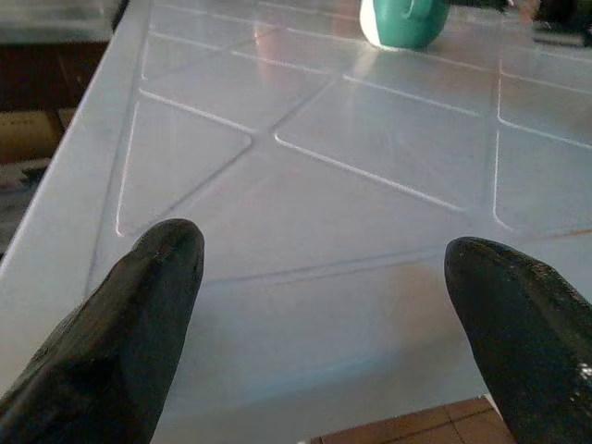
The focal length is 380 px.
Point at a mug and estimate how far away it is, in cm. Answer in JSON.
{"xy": [404, 20], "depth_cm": 31.5}
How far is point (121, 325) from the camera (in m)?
0.060
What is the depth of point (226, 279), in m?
0.114
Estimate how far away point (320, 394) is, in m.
0.093
